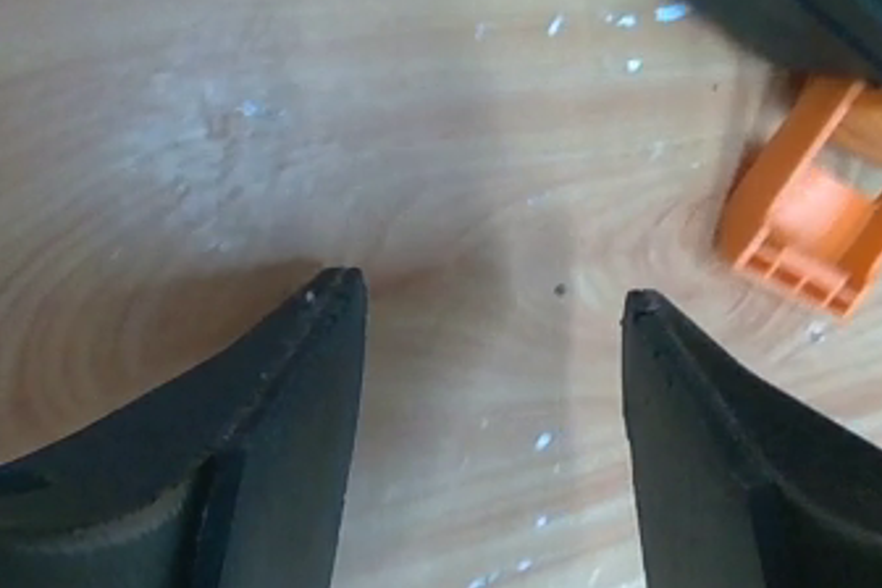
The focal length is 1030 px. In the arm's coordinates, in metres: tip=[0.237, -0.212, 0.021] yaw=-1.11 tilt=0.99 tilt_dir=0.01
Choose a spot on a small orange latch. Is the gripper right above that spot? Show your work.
Small orange latch: pixel (799, 227)
Going straight down, the gripper lands at: (439, 293)
Error right in the picture ≈ 0.076 m
Error up in the picture ≈ 0.009 m
Picture right, in the arm's axes = (cos(yaw), sin(yaw)) = (cos(-1.11), sin(-1.11)) = (0.445, -0.896)
Picture up, in the arm's axes = (-sin(yaw), cos(yaw)) = (0.896, 0.445)
Move = error right × picture right + error up × picture up = 0.076 × (0.445, -0.896) + 0.009 × (0.896, 0.445) = (0.042, -0.064) m
Goal = tip + move = (0.237, -0.212) + (0.042, -0.064) = (0.279, -0.276) m
Length of the move = √(0.042² + (-0.064)²) = 0.077 m
Lined up (within 0.02 m)? 0.077 ≥ 0.02, so no
